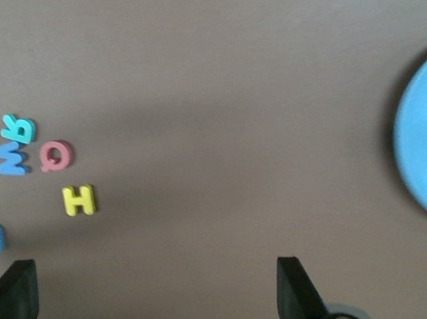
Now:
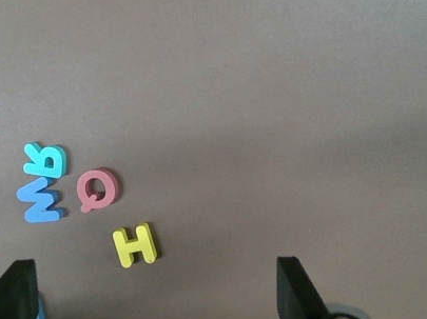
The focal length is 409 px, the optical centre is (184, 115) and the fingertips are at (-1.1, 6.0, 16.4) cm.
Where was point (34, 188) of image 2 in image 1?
[7, 149]
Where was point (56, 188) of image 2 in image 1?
[24, 151]
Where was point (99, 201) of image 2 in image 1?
[56, 165]
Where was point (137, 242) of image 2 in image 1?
[81, 198]
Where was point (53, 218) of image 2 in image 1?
[19, 173]
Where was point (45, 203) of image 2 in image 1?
[15, 161]
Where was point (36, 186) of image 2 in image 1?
[9, 147]
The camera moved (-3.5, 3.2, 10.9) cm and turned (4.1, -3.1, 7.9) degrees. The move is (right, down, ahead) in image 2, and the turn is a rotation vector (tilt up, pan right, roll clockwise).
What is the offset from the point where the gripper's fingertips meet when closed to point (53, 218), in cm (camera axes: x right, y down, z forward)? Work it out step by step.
Same point in image 1: (19, 173)
Lens distortion: small
With the camera's turn undone = (19, 173) rotated by (-4.1, 3.1, -7.9) degrees = (53, 222)
Parallax in y = 222 - 218 = 4 px, too small to triangulate
Depth by eye: about 33.8 cm
Right of the camera = (x - centre x) * depth / focal length = (53 - 184) * 33.8 / 409 = -10.8 cm
Down from the camera = (y - centre y) * depth / focal length = (218 - 115) * 33.8 / 409 = 8.5 cm
From the fingertips = (right, down, depth) - fingertips = (-10.8, 8.5, 33.8) - (-1.1, 6.0, 16.4) = (-9.7, 2.5, 17.4) cm
If I closed now, would that point be between the fingertips? no
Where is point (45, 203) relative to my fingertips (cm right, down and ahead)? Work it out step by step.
Same point in image 1: (15, 161)
Lens distortion: small
With the camera's turn undone = (15, 161) rotated by (-4.1, 3.1, -7.9) degrees = (48, 211)
Parallax in y = 211 - 203 = 8 px, too small to triangulate
Depth by eye: about 33.8 cm
Right of the camera = (x - centre x) * depth / focal length = (45 - 184) * 33.8 / 409 = -11.5 cm
Down from the camera = (y - centre y) * depth / focal length = (203 - 115) * 33.8 / 409 = 7.3 cm
From the fingertips = (right, down, depth) - fingertips = (-11.5, 7.3, 33.8) - (-1.1, 6.0, 16.4) = (-10.4, 1.3, 17.4) cm
If I closed now, would that point be between the fingertips? no
